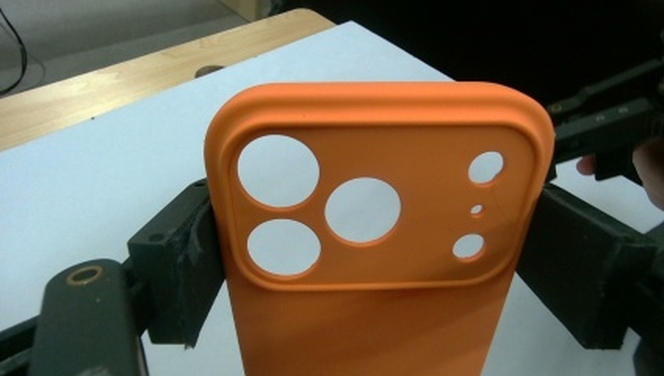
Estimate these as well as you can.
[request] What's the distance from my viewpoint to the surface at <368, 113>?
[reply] 70mm
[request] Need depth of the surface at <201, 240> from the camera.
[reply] 77mm
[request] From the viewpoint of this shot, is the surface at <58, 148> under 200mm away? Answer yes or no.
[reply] No
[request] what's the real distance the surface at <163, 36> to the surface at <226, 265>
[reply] 1891mm
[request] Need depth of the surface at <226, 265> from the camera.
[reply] 86mm
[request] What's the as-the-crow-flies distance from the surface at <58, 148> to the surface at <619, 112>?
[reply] 409mm
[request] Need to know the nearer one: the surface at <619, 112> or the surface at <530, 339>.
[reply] The surface at <619, 112>
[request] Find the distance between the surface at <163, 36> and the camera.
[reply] 1633mm
